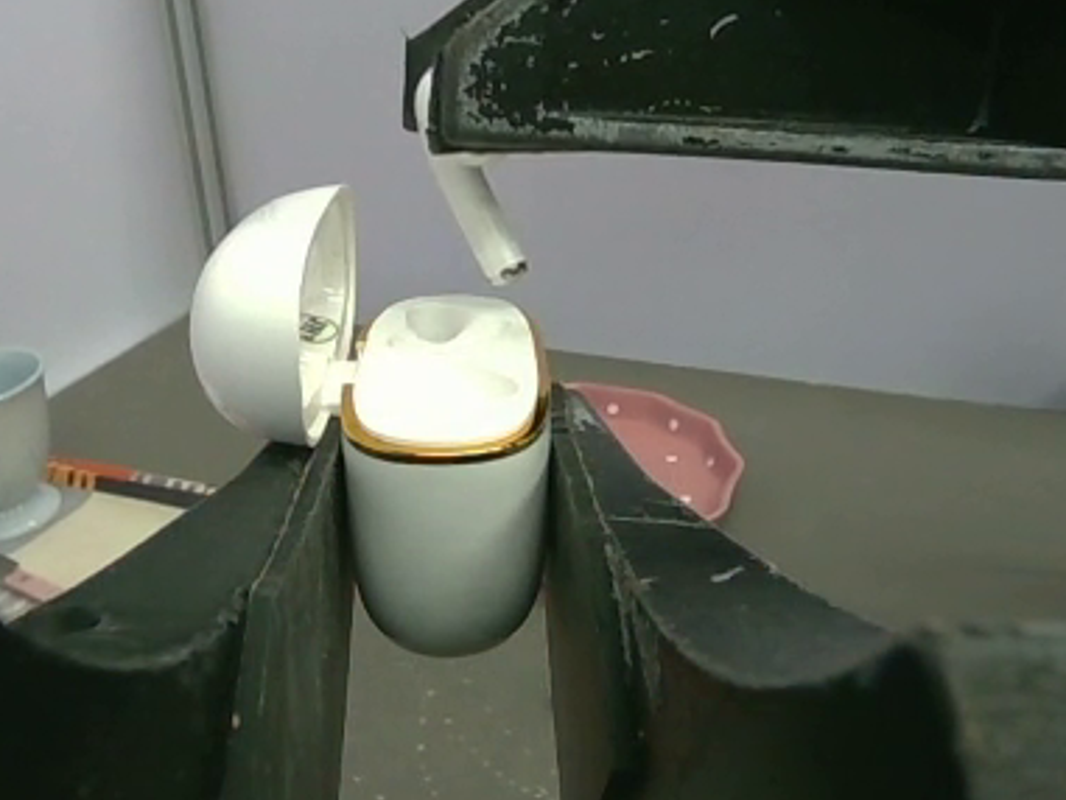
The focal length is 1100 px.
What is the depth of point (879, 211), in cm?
74.6
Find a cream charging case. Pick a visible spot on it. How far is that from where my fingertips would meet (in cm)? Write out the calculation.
Where the fingertips would meet: at (449, 416), depth ≈ 14.9 cm
Cream charging case: at (443, 398), depth ≈ 11.6 cm
Forward = object depth - fingertip depth = 11.6 - 14.9 = -3.3 cm
Right of the fingertips ≈ -0.1 cm
Down from the fingertips ≈ -0.6 cm
Straight-line distance = √(forward² + right² + down²) = √((-3.3)² + (-0.1)² + (-0.6)²) = 3.4 cm
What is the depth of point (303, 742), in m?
0.090
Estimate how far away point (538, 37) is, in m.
0.135
